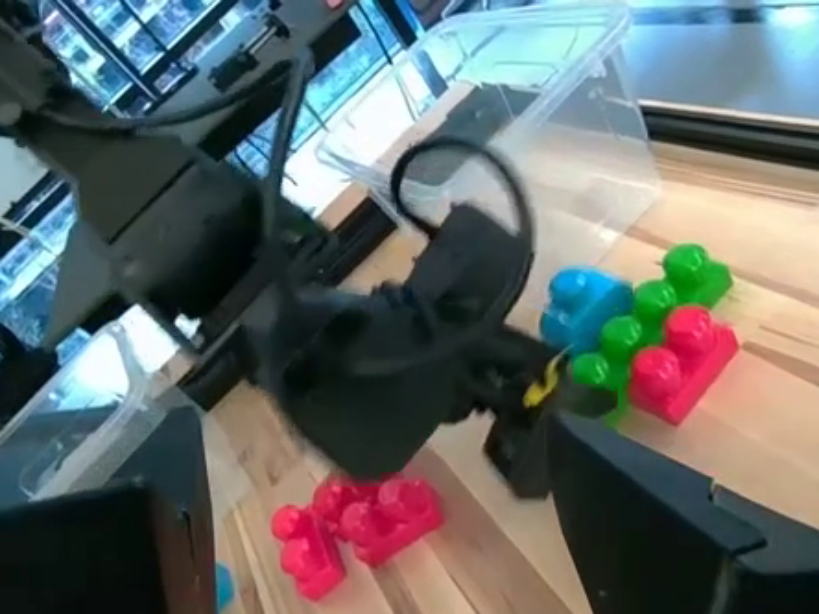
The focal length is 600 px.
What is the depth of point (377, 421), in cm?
21.7
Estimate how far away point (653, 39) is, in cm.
221.7
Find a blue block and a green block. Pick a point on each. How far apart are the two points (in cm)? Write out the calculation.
Blue block: pixel (589, 294), depth ~ 38.4 cm
Green block: pixel (700, 277), depth ~ 37.0 cm
Offset in the image plane ~ 6.6 cm
Depth offset = 38.4 - 37.0 = 1.4 cm
Straight-line distance = sqrt(offset in the image plane**2 + depth offset**2) = sqrt(6.6**2 + 1.4**2) = 6.7 cm
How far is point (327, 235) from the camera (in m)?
0.25
